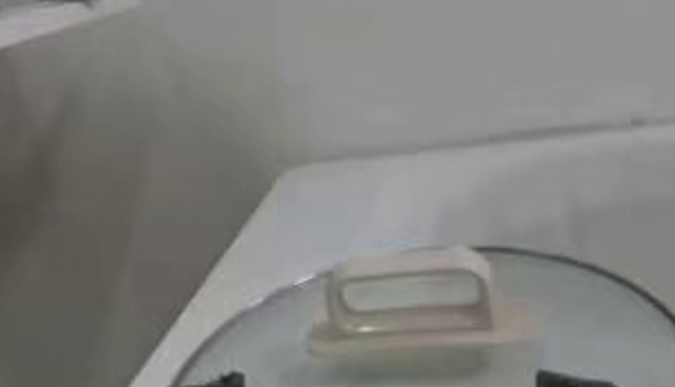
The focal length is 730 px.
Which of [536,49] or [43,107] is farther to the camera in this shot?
[43,107]

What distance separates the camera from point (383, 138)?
2.638 feet

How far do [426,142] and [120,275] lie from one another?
16.76 inches

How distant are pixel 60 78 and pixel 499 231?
55.1 cm

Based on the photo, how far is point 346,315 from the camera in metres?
0.390

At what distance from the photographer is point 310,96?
0.791 metres

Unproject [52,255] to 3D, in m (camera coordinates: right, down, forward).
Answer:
(-0.366, 0.080, 0.940)

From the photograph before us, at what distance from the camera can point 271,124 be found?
813 mm

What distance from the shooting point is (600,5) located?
27.40 inches

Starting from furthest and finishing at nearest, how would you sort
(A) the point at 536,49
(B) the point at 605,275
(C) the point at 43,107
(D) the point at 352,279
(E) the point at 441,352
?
(C) the point at 43,107 → (A) the point at 536,49 → (B) the point at 605,275 → (E) the point at 441,352 → (D) the point at 352,279

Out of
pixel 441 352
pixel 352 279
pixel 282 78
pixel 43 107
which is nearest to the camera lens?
pixel 352 279

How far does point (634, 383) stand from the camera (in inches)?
14.14

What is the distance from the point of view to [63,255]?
936 mm

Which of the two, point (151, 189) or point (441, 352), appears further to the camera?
point (151, 189)

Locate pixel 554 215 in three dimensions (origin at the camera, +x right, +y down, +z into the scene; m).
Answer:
(0.168, 0.017, 0.562)

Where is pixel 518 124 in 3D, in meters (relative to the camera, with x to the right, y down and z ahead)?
(0.188, -0.070, 0.755)

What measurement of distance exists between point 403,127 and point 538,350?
0.422 m

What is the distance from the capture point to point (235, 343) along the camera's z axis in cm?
46.7

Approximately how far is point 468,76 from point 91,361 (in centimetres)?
63.4

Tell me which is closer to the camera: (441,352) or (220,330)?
(441,352)

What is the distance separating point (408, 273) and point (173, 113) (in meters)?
0.532

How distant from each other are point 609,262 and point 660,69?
309mm

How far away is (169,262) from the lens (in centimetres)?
90.6
